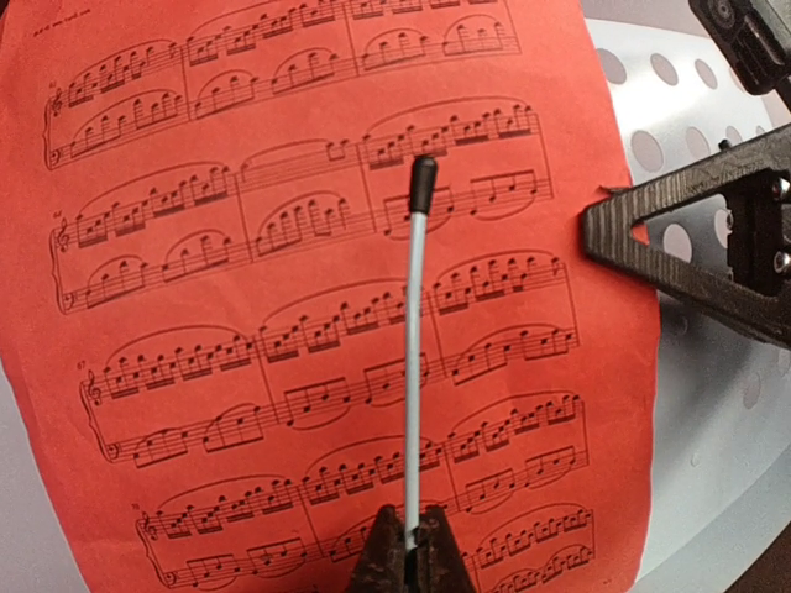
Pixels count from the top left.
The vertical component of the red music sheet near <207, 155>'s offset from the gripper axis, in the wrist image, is 8.4 cm up.
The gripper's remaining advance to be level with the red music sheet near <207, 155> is 5.3 cm.
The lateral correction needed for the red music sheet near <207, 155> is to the left.
